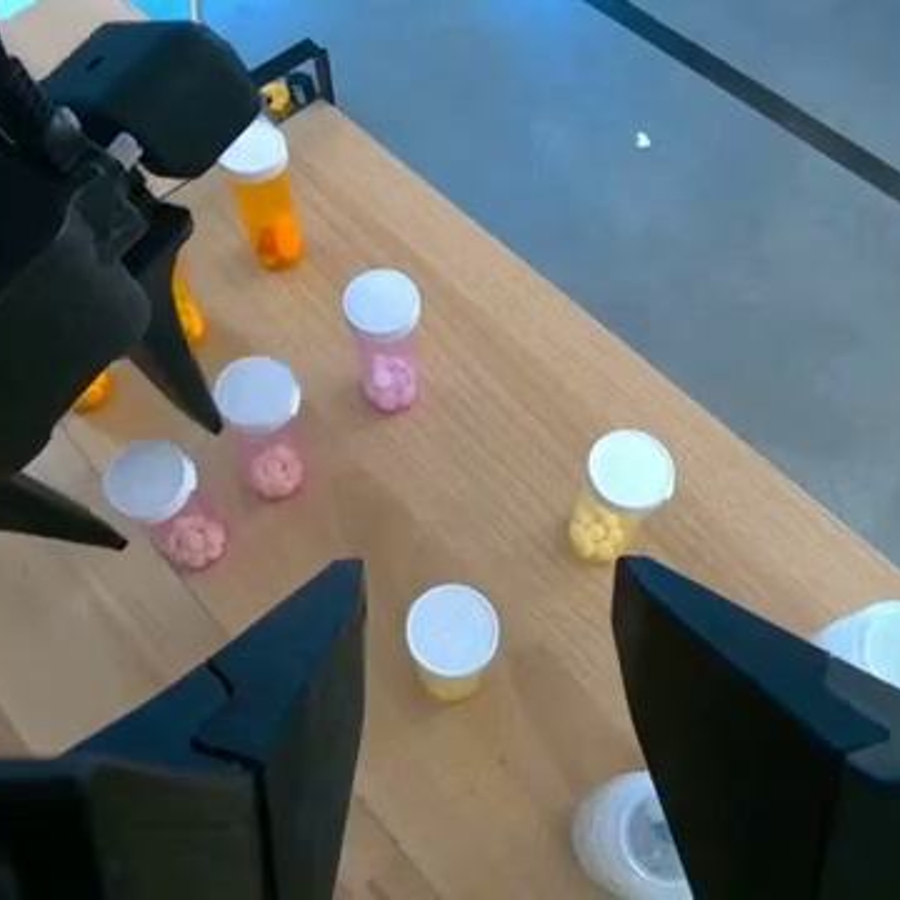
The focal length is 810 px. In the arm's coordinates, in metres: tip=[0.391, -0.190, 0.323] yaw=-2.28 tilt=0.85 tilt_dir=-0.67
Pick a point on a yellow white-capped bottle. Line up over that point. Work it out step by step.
Yellow white-capped bottle: pixel (451, 636)
Going straight down, the gripper lands at: (486, 765)
Gap right in the image: about -0.009 m
Gap up in the image: about 0.026 m
Image right, in the arm's axes = (cos(yaw), sin(yaw)) = (cos(-2.28), sin(-2.28)) = (-0.651, -0.759)
Image up, in the arm's axes = (-sin(yaw), cos(yaw)) = (0.759, -0.651)
Move = gap right * image right + gap up * image up = -0.009 * (-0.651, -0.759) + 0.026 * (0.759, -0.651) = (0.026, -0.010) m
New position = tip + move = (0.391, -0.190) + (0.026, -0.010) = (0.417, -0.200) m
Length of the move = sqrt(0.026^2 + (-0.010)^2) = 0.028 m
Lined up already (within 0.02 m)? 0.028 >= 0.02, so no
